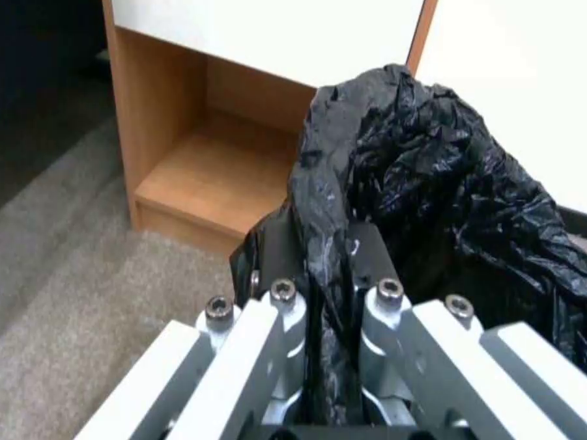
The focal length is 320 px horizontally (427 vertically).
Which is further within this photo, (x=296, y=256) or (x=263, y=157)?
(x=263, y=157)

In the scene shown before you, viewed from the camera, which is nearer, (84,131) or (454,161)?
(454,161)

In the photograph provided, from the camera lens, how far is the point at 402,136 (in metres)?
0.148

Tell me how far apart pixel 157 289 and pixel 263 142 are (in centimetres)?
32.1

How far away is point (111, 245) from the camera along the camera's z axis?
54.0cm

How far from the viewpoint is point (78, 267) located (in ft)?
1.646

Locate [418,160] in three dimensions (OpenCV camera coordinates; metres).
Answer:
(0.060, -0.022, 0.155)

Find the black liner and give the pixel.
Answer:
(430, 179)

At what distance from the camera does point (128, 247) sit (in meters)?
0.545

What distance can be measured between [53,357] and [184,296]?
179 mm

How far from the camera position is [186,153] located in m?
0.619

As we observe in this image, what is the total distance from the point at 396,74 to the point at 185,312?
1.420 feet

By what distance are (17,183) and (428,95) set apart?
2.403 ft

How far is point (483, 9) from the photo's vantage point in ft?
1.107

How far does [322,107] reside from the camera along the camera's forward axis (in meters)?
0.131

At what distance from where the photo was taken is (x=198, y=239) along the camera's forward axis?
1.843ft

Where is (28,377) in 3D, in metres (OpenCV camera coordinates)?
(-0.337, 0.150, 0.393)

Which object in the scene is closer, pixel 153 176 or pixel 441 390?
pixel 441 390
